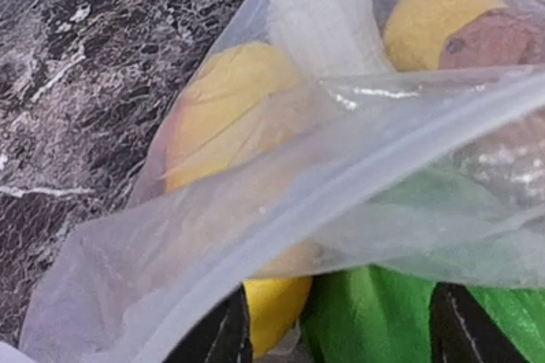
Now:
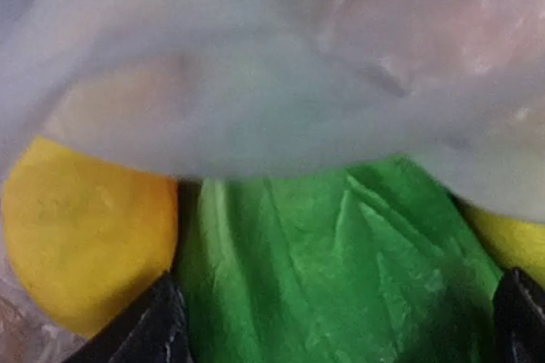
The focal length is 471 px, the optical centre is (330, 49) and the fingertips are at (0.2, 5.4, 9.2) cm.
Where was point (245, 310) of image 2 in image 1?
[383, 330]
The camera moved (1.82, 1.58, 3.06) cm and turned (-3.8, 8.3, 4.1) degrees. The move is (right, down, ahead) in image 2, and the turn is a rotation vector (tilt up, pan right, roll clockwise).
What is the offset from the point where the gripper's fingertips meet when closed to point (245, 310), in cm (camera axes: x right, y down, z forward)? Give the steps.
Same point in image 1: (383, 330)
Lens distortion: too large to triangulate
Depth by eye ≈ 8.6 cm
Right of the camera ≈ -1.8 cm
Down from the camera ≈ 5.4 cm
From the fingertips = (right, down, depth) - fingertips = (-1.8, 5.4, 8.6) - (0.2, 5.4, 9.2) = (-2.0, 0.0, -0.6) cm
Is that point where the fingertips would close? yes
